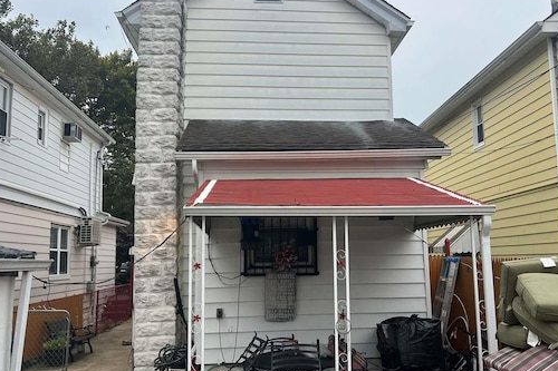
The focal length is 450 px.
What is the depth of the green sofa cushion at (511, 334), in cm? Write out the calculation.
Opposite edges: (496, 335), (527, 335)
True size ≈ 28.3 cm
Apparent size = 527 − 496 = 31 px
Distance = focal length × true size / apparent size = 450 × 28.3 / 31 = 410.8 cm
